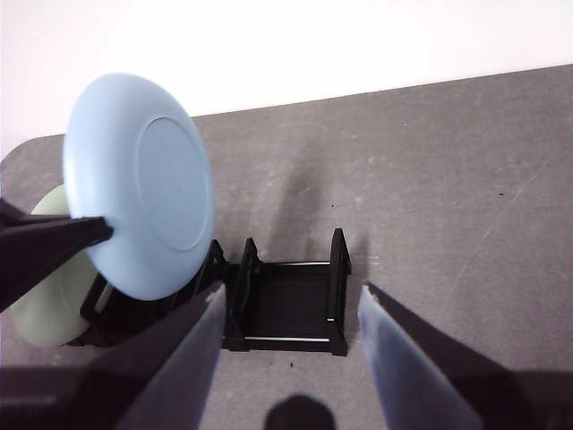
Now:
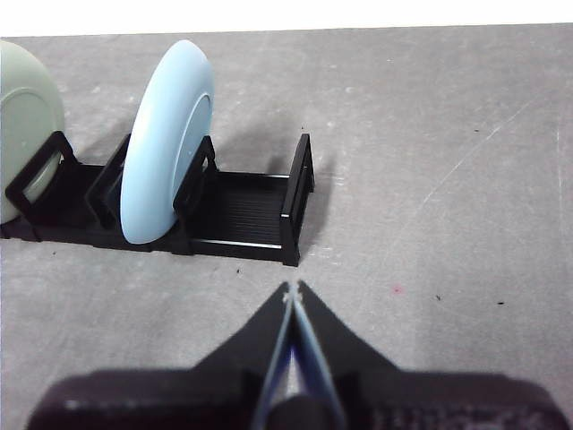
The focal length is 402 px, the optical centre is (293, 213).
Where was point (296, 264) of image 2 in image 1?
[345, 354]
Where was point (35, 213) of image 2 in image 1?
[104, 324]
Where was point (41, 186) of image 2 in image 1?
[107, 295]
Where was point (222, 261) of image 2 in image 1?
[276, 355]
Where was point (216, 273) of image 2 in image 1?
[271, 368]
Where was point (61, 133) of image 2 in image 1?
hidden
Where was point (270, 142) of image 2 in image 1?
[305, 224]
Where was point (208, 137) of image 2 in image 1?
[250, 239]
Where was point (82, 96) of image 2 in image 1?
hidden
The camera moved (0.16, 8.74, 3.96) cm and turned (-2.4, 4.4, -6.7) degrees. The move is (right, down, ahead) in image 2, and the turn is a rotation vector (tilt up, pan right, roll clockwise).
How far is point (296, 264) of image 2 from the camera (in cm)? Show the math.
Match in image 1: (345, 354)
Lens distortion: small
Corrected for the turn = (345, 354) rotated by (2.4, -4.4, 6.7) degrees = (298, 338)
Parallax in y = 338 - 264 = 74 px
Pixels from centre = 338 - 213 = 125 px
Depth = (focal length · move down - pixels from centre · move ahead) / parallax = (402 · 8.74 - 125 · 3.96) / 74 = (3513.48 - 495) / 74 = 3018.48 / 74 = 40.8 cm
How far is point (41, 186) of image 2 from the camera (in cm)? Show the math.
Match in image 1: (107, 295)
Lens distortion: small
Corrected for the turn = (107, 295) rotated by (2.4, -4.4, 6.7) degrees = (62, 256)
Parallax in y = 256 - 186 = 70 px
Pixels from centre = 256 - 213 = 43 px
Depth = (focal length · move down - pixels from centre · move ahead) / parallax = (402 · 8.74 - 43 · 3.96) / 70 = (3513.48 - 170.28) / 70 = 3343.2 / 70 = 47.8 cm
